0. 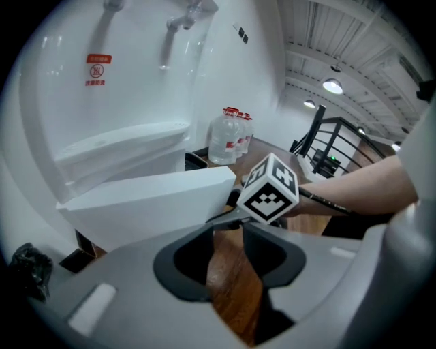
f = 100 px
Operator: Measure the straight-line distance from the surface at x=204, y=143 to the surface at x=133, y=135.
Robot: 89.1 centimetres
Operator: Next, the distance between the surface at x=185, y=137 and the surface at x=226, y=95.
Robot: 96.9 centimetres
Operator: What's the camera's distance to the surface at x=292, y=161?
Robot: 162.1 centimetres
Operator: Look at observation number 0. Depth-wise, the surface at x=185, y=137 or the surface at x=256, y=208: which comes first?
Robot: The surface at x=256, y=208
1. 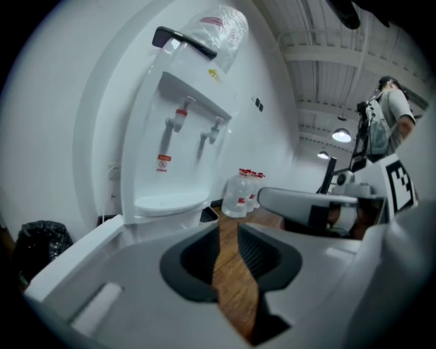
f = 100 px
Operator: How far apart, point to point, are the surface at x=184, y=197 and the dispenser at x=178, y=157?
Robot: 11.8 centimetres
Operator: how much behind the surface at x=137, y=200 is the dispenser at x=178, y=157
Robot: 7.1 centimetres
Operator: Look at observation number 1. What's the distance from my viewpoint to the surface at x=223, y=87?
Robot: 24.5 centimetres
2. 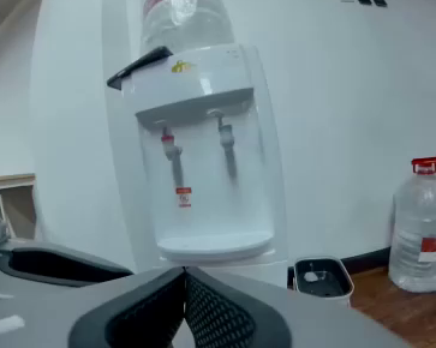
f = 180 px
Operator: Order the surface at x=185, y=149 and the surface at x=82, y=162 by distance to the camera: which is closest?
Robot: The surface at x=185, y=149
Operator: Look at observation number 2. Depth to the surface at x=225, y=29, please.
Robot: 39.9 centimetres
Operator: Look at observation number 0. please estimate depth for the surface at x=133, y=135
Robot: 10.5 centimetres
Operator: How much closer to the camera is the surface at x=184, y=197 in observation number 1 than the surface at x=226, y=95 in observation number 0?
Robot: 59.2 centimetres
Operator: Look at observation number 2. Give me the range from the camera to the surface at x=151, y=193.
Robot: 36.0 centimetres
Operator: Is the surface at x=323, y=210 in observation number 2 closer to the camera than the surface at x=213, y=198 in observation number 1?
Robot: Yes
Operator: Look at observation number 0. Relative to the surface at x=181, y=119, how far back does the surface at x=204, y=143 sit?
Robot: 76.2 centimetres
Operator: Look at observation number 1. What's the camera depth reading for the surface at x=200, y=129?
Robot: 28.5 centimetres
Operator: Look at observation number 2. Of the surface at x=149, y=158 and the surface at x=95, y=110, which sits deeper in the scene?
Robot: The surface at x=95, y=110
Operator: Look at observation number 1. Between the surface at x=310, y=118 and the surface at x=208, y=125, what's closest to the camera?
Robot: The surface at x=208, y=125
